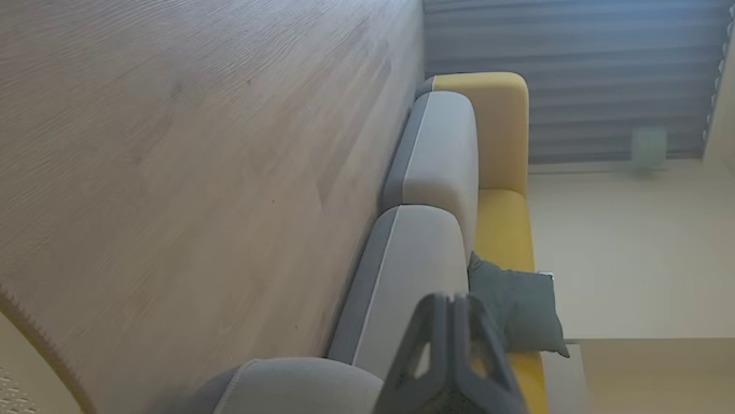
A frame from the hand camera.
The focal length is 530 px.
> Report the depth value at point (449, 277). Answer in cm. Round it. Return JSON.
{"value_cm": 159}
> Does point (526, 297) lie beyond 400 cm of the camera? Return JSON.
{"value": false}
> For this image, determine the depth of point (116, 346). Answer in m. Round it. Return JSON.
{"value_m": 0.73}
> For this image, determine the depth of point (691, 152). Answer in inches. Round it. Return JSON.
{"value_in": 137}
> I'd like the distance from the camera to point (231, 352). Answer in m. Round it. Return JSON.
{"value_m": 1.00}
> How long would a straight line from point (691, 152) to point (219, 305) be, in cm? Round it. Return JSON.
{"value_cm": 363}
